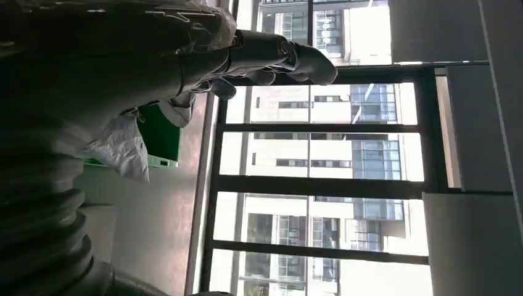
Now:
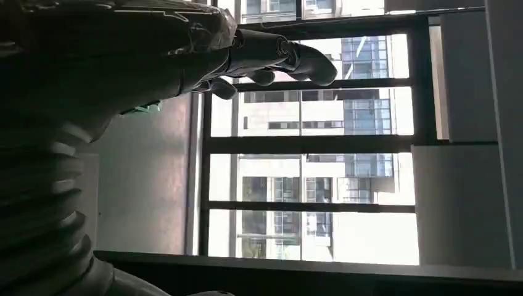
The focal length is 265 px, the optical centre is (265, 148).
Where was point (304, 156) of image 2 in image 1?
[311, 196]
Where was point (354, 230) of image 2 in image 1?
[363, 280]
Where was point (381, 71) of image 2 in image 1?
[389, 114]
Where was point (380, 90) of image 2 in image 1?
[389, 135]
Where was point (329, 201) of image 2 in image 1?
[337, 243]
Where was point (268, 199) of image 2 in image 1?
[273, 238]
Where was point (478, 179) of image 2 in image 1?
[494, 232]
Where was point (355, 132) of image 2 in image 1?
[364, 176]
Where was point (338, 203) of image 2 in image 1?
[346, 249]
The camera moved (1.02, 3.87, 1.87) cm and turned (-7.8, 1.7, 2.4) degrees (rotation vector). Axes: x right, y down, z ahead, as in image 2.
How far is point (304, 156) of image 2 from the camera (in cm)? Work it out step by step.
In image 1: (311, 196)
Lens distortion: small
With the camera's turn undone = (311, 196) rotated by (7.8, -1.7, -2.4) degrees = (304, 158)
Parallax in y = 158 - 156 = 2 px, too small to triangulate
Depth ≈ 257.7 cm
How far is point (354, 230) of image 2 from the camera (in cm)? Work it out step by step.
In image 1: (363, 280)
Lens distortion: small
With the camera's turn undone = (363, 280) rotated by (7.8, -1.7, -2.4) degrees = (354, 233)
Parallax in y = 233 - 230 = 3 px, too small to triangulate
Depth ≈ 239.4 cm
